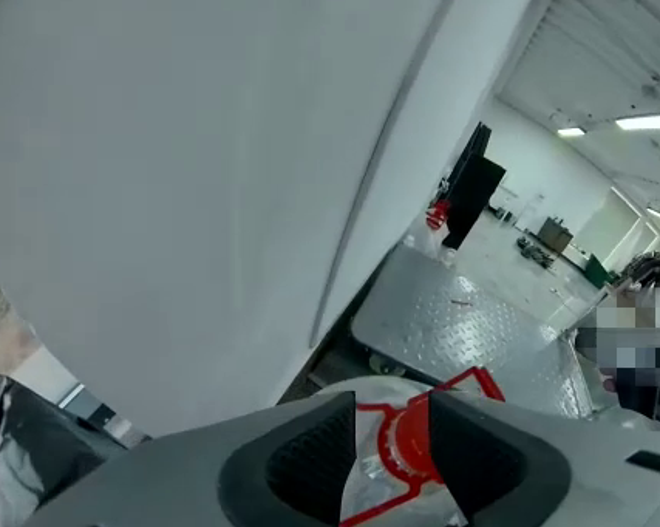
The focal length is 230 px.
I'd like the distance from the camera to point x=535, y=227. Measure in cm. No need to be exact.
Point x=535, y=227 appears at a camera distance of 460 centimeters.
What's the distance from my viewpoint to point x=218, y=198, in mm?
Point x=218, y=198 lies at roughly 139 millimeters from the camera.
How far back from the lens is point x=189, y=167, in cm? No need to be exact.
The camera sees point x=189, y=167 at a depth of 11 centimeters.
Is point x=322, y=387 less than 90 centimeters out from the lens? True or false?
true
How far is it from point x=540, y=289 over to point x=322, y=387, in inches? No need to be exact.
Point x=540, y=289 and point x=322, y=387 are 132 inches apart.
